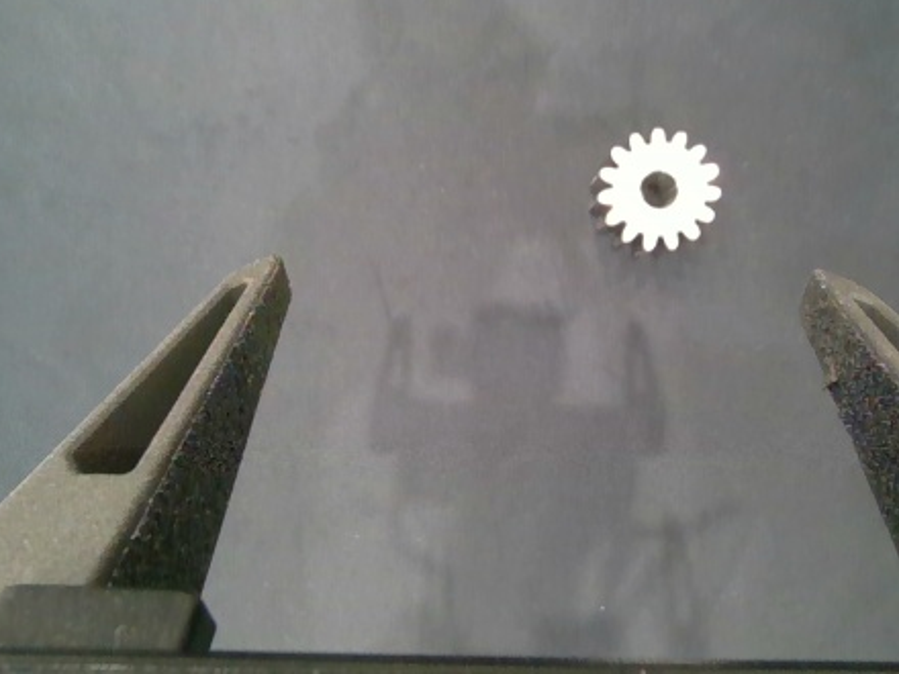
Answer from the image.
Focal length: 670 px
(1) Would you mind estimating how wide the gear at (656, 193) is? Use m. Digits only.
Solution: 0.046
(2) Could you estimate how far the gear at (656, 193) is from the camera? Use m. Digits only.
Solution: 0.294
